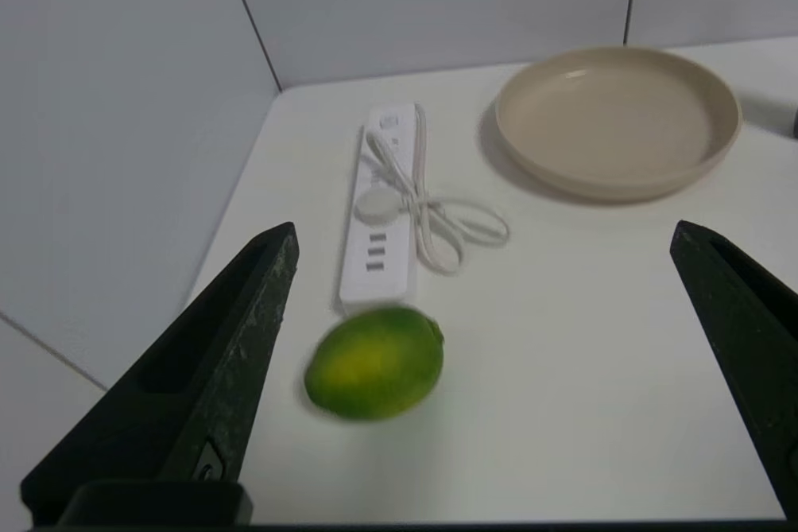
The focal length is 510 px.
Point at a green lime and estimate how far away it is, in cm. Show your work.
Position in the image: (372, 374)
Endpoints: (308, 366), (442, 360)
Apparent size = √((442 - 308)² + (366 - 360)²) = 134 px
Actual size ≈ 8.1 cm
Depth = focal length · actual size / apparent size = 510 · 8.1 / 134 = 30.8 cm
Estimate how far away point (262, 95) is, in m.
0.569
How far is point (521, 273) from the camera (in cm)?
39.2
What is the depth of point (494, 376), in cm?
34.2
